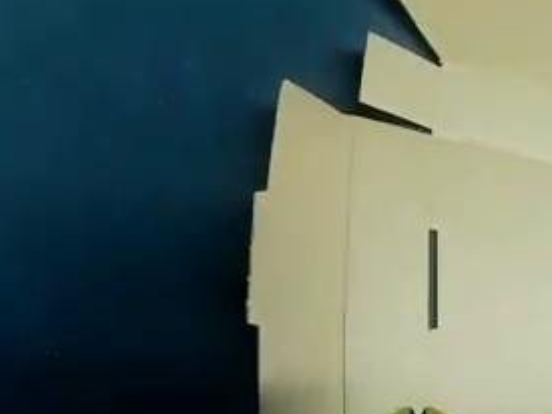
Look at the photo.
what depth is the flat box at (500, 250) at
18.2 centimeters
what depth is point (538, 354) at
17.0 centimeters
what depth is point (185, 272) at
16.8 centimeters
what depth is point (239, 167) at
18.0 centimeters
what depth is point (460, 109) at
19.8 centimeters
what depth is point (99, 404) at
15.1 centimeters
